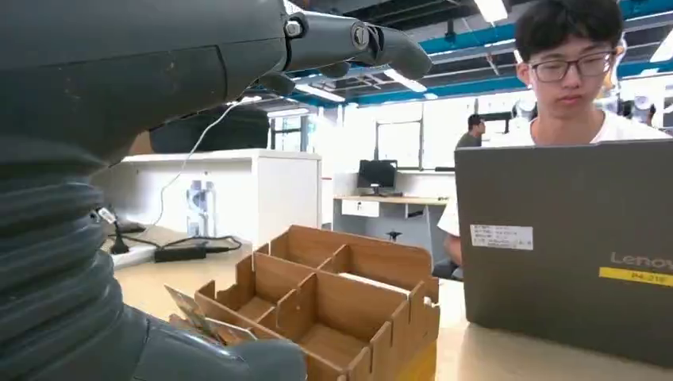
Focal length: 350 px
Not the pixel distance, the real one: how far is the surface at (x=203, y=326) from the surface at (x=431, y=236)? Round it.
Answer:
~308 centimetres
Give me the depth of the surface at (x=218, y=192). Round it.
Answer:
~104 centimetres
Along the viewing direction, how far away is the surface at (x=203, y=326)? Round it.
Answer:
~28 centimetres
